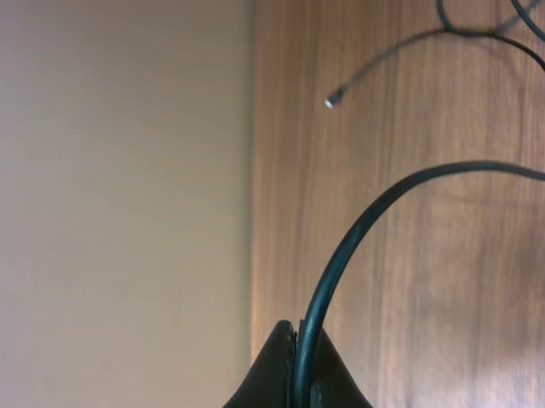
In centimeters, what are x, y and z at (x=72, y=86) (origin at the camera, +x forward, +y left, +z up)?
(42.1, 21.9, 13.0)

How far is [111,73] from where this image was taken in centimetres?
44.5

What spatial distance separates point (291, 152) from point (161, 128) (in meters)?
0.169

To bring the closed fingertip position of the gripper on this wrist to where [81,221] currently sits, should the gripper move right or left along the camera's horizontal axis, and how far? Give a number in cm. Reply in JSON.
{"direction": "left", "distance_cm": 22.1}

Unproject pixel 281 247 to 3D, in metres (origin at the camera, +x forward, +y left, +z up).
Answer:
(0.506, -0.013, -0.060)

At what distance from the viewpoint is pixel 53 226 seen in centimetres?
41.4

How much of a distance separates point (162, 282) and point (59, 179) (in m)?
0.173

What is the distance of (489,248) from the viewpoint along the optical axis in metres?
0.298

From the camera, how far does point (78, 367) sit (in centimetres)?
43.0

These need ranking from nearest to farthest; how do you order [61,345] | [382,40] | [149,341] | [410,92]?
[410,92] → [382,40] → [61,345] → [149,341]

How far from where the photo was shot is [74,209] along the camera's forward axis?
0.424 m

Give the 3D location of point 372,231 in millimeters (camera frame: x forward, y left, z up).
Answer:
(391, -109, -30)

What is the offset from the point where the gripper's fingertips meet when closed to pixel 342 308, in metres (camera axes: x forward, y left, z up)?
(0.330, -0.075, -0.088)

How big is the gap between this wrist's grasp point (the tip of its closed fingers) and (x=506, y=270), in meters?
0.269

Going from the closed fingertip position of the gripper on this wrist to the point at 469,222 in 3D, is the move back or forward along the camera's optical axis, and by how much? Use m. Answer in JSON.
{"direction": "forward", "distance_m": 0.217}

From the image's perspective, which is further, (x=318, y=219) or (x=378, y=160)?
(x=318, y=219)

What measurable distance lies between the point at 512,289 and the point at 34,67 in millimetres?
504

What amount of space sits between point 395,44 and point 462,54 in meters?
0.074

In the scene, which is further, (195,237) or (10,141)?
(195,237)

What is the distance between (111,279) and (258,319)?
0.212 metres

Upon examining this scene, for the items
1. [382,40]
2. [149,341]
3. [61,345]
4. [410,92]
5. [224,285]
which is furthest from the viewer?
[224,285]

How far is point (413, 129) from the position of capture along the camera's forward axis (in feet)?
1.152

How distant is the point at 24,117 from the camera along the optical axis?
1.300ft

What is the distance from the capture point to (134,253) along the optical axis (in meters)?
0.466

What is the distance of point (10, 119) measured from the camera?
15.32 inches

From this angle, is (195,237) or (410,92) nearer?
(410,92)
